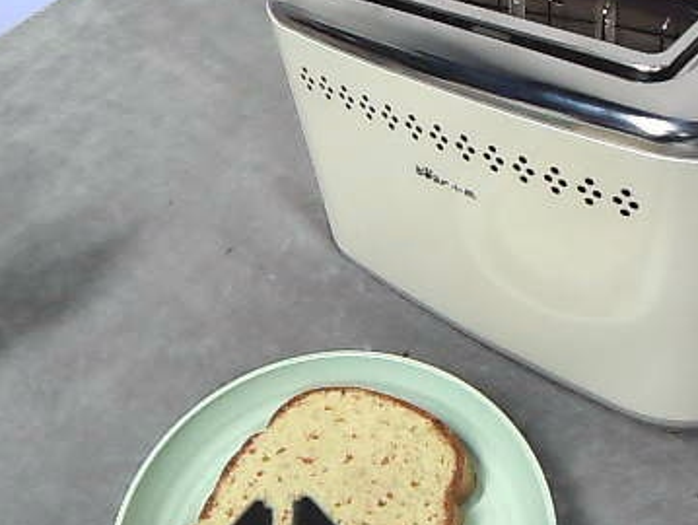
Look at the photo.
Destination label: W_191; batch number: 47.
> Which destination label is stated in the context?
The stated destination label is W_191.
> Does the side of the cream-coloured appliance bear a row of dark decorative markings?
Yes, a row of dark clustered dots runs along its side.
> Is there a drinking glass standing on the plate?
No, there is no drinking glass on the plate.
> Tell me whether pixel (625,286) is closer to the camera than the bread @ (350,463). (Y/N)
Y
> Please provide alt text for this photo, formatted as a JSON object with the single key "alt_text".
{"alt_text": "A slice of bread on a pale green plate beside a cream-coloured toaster on a grey surface, with dark gripper tips at the bottom edge."}
